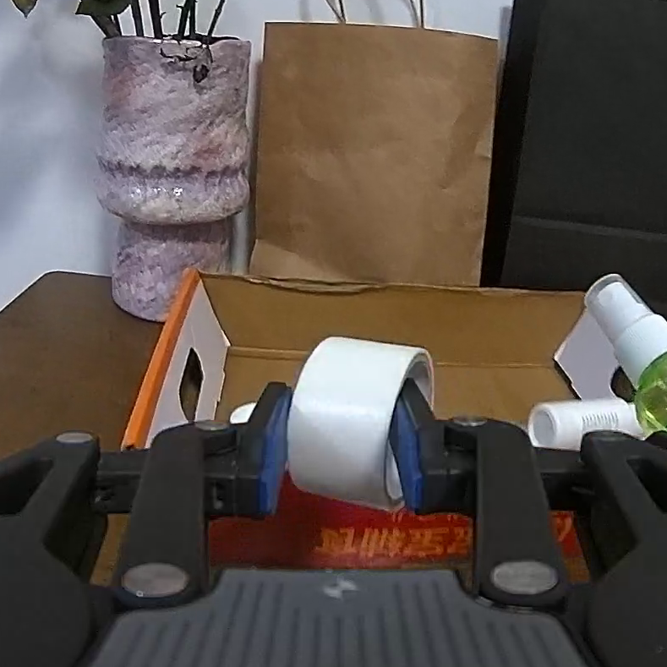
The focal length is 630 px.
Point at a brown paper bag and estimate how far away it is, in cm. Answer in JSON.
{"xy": [371, 120], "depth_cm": 52.5}
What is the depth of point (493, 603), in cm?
5.7
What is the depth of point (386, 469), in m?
0.130
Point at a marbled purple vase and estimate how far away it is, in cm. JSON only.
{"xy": [174, 132], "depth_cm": 46.6}
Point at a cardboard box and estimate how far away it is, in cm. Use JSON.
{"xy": [235, 334], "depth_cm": 48.3}
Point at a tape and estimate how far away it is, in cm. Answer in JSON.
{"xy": [347, 387], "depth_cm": 13.8}
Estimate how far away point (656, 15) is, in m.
0.449
